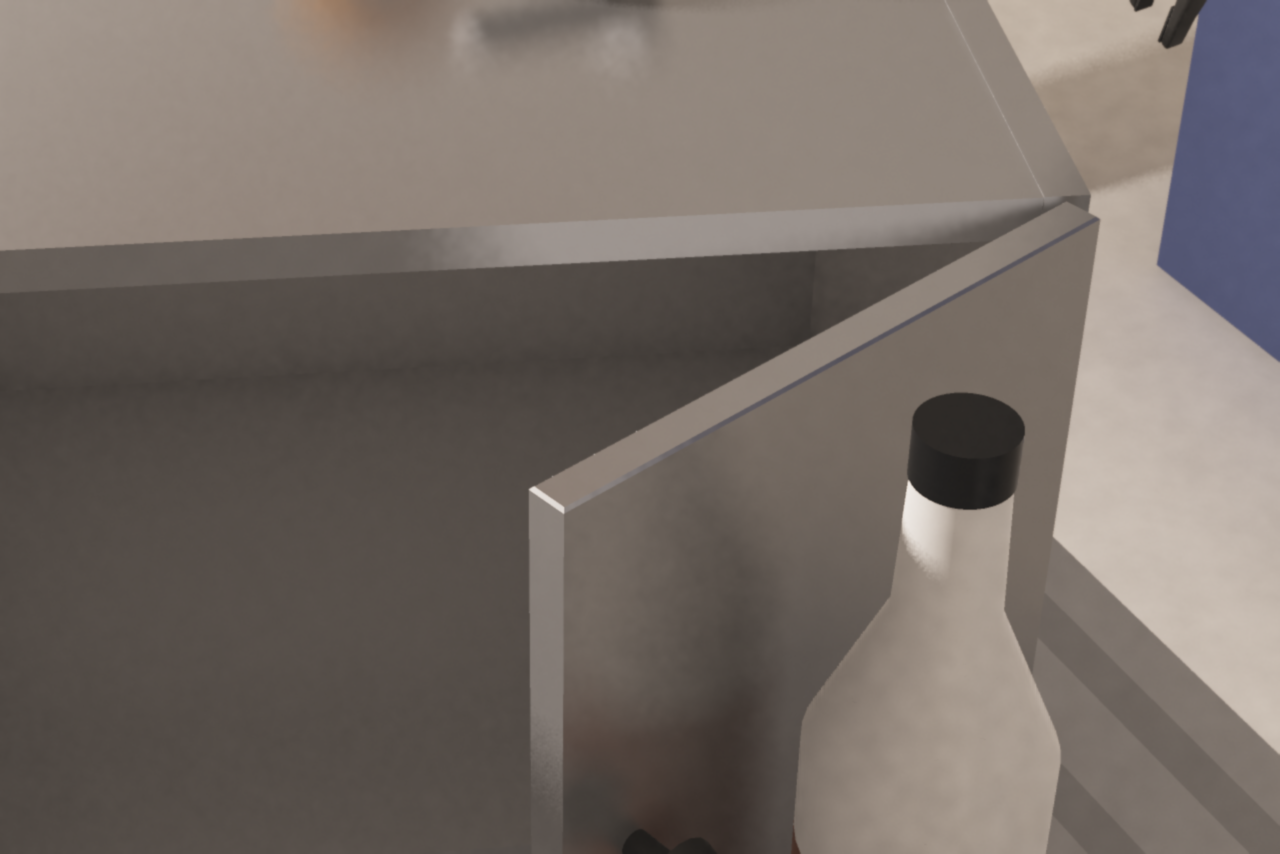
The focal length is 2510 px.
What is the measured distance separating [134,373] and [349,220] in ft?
1.373

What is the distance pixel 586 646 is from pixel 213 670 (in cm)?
35.3

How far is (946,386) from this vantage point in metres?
0.767

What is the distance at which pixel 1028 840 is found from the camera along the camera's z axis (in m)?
0.722

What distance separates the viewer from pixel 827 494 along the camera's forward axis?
2.452 ft

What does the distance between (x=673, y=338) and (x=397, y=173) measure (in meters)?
0.408

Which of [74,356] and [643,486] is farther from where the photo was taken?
[74,356]

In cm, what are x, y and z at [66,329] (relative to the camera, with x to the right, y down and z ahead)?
(-26.2, -4.5, 114.7)

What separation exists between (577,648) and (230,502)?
437 mm

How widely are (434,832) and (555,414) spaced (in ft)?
0.889

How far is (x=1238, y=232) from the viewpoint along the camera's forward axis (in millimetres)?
2397

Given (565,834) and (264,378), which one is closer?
(565,834)

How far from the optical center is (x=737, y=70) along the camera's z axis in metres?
0.859

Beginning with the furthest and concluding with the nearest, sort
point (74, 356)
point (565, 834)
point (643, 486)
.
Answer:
point (74, 356) > point (565, 834) > point (643, 486)

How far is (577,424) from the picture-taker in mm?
1150

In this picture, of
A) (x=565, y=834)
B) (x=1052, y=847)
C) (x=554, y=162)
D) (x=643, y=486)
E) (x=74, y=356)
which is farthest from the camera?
(x=74, y=356)

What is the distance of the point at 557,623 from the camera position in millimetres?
685

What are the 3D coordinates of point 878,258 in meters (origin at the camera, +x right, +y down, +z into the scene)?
(0.099, -0.070, 1.041)

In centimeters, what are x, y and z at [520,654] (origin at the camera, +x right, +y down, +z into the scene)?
(-4.9, 9.3, 102.1)

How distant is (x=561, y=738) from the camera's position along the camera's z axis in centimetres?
70.9

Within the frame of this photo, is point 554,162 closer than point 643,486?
No

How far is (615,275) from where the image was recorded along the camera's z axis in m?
1.169

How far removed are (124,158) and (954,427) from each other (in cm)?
29.6
